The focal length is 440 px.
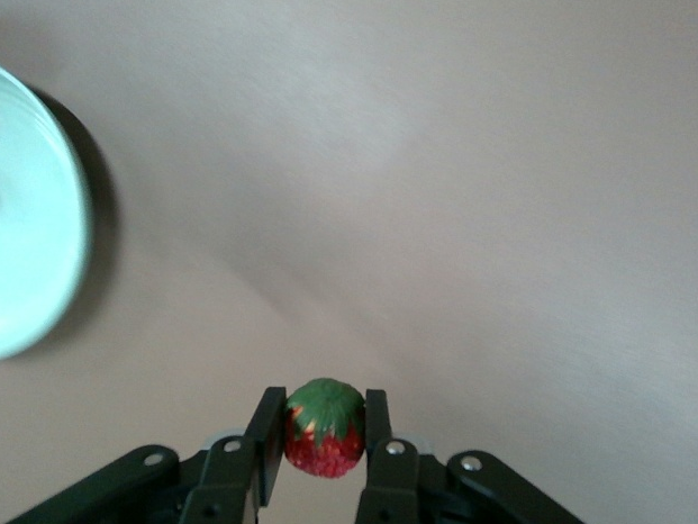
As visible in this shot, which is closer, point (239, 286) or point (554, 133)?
point (554, 133)

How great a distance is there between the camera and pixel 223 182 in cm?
27.5

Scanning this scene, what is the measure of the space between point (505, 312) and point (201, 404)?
8.12 inches

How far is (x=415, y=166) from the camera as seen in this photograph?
25.3cm

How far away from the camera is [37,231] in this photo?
29.7 centimetres

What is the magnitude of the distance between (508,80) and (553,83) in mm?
24

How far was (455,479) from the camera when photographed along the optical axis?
0.347 feet

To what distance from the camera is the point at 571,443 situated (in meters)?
0.253

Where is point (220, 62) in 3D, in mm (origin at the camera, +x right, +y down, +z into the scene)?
(-79, -122, 267)

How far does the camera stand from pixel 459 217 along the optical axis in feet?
0.826

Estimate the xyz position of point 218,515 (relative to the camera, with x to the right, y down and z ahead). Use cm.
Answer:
(-2.5, 4.9, 8.4)

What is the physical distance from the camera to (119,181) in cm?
28.7

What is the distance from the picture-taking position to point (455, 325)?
258mm

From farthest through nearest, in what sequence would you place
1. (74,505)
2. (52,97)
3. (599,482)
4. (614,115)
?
(52,97), (599,482), (614,115), (74,505)

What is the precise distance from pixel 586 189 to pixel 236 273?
212mm

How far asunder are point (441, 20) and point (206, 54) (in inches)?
5.59

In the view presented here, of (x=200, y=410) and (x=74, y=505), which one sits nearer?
(x=74, y=505)

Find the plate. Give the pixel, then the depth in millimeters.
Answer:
[28, 216], 297 millimeters
